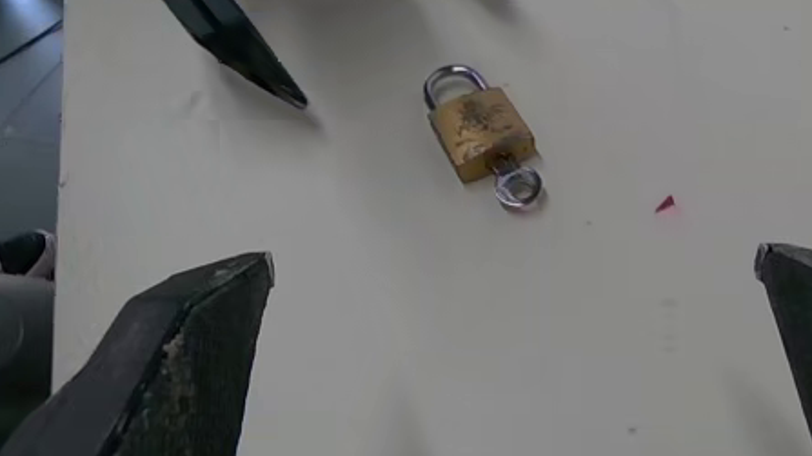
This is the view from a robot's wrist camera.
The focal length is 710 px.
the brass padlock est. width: 2.3 cm
